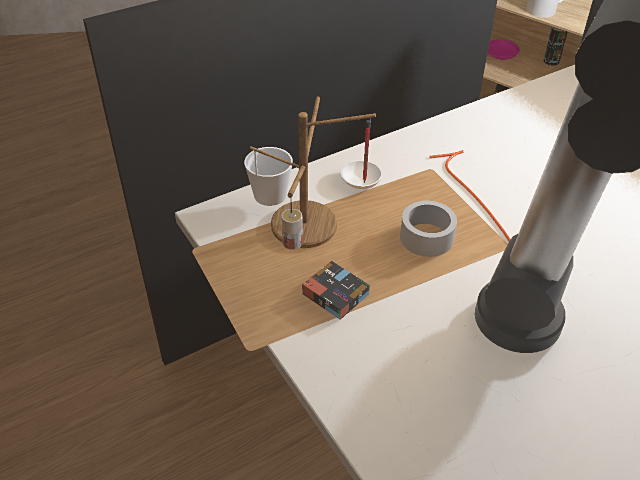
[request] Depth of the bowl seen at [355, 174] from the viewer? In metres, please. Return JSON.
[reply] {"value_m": 1.48}
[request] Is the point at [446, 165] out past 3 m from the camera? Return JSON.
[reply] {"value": false}
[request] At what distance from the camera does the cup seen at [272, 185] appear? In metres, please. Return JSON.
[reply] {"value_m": 1.32}
